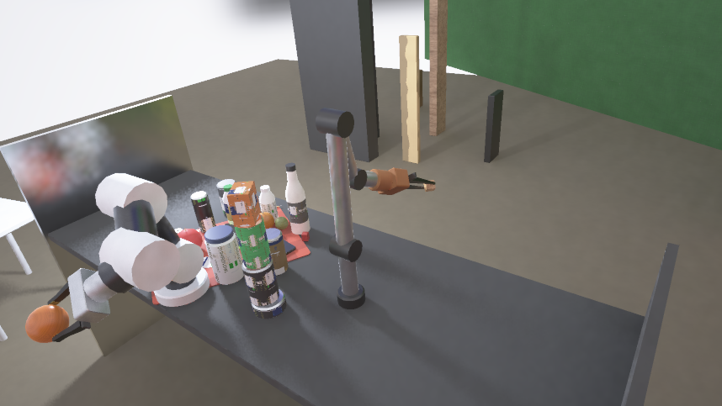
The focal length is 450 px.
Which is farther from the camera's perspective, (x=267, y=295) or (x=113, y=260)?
(x=267, y=295)

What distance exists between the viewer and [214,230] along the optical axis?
1.205m

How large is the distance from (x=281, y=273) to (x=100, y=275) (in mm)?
470

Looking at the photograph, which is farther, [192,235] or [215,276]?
[192,235]

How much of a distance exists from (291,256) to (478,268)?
53.7 cm

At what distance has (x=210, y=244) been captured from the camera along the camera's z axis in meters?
1.177

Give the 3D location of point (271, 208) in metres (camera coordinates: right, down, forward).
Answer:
(-0.297, 0.017, 1.489)

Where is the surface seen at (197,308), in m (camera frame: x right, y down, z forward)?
(-0.425, 0.276, 1.166)

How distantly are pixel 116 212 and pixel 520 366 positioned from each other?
92.3 cm

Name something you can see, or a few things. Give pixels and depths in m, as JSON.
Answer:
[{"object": "can", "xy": [254, 245], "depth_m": 1.017}, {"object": "bottle", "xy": [296, 202], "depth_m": 1.383}]

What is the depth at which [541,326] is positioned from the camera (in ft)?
3.368

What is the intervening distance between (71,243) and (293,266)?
0.804 metres

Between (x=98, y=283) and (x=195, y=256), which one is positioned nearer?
(x=98, y=283)

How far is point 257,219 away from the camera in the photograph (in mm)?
1007

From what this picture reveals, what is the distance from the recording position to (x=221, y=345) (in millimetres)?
1048

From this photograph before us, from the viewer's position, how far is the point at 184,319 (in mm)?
1135

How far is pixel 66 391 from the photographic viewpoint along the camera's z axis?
1.714 meters

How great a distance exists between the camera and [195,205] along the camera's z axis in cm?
143.5
